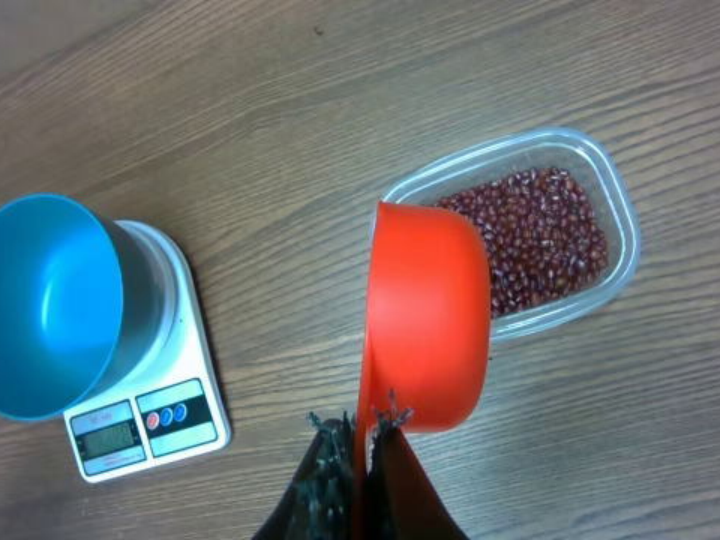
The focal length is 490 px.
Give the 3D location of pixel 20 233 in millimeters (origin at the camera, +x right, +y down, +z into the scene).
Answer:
(-275, -30, 398)

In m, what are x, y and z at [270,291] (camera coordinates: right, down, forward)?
(-0.076, 0.019, 0.421)

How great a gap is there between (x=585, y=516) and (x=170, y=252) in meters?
0.383

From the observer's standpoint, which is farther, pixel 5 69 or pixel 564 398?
pixel 5 69

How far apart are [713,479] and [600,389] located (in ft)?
0.286

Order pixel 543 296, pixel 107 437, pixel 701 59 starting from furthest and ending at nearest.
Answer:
1. pixel 107 437
2. pixel 701 59
3. pixel 543 296

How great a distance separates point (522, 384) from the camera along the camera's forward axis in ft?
1.163

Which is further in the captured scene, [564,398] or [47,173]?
[47,173]

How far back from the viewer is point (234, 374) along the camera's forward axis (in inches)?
16.66

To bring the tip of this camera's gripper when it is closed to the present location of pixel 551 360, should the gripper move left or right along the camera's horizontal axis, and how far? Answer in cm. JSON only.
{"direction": "right", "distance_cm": 13.7}

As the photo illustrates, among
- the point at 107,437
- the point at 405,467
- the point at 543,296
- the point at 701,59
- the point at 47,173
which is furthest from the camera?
the point at 47,173

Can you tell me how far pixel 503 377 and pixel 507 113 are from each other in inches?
8.03

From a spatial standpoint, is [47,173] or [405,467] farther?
[47,173]

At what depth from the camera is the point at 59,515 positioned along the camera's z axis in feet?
1.513

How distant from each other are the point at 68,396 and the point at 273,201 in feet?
0.740

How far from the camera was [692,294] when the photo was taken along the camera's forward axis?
1.077 feet

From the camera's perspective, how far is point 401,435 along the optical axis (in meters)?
0.085

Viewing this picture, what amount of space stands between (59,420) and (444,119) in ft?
1.487

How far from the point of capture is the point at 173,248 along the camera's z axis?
431 mm

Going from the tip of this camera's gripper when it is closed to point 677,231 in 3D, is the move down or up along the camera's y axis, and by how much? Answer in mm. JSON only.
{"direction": "up", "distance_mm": 61}

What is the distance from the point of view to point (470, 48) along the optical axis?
1.287 feet

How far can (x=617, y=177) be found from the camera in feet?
0.927

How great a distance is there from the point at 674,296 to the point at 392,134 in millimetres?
243

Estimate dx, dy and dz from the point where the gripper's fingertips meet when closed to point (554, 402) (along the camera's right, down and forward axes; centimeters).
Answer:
(13.8, 6.1, 25.2)

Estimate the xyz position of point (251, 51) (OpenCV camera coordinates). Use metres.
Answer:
(-0.101, -0.203, 0.452)

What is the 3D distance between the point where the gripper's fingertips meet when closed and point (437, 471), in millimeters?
301

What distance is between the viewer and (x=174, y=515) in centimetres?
42.6
